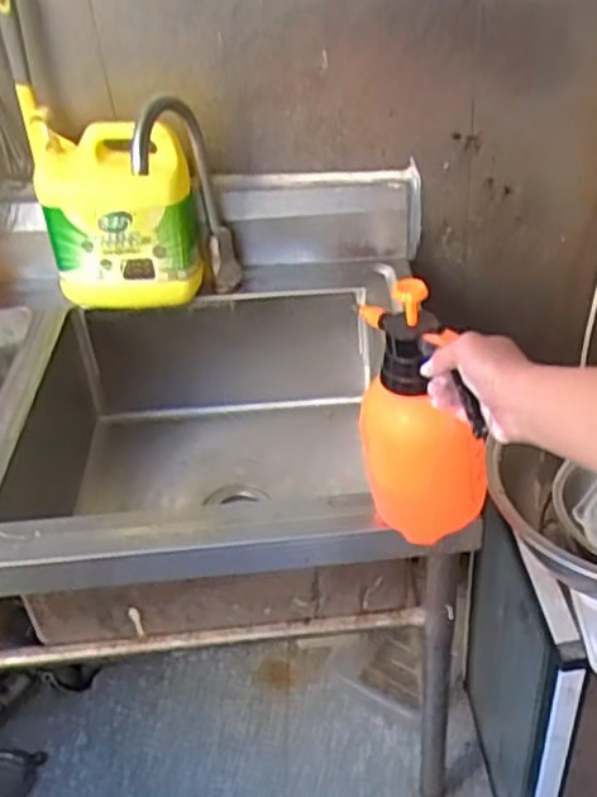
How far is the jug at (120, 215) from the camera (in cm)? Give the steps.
Edge pixels: (119, 122), (119, 309)
True size ≈ 29.0 cm
Apparent size = 309 - 122 = 187 px
Focal length ≈ 800 px
Depth = focal length * true size / apparent size = 800 * 29.0 / 187 = 124.1 cm
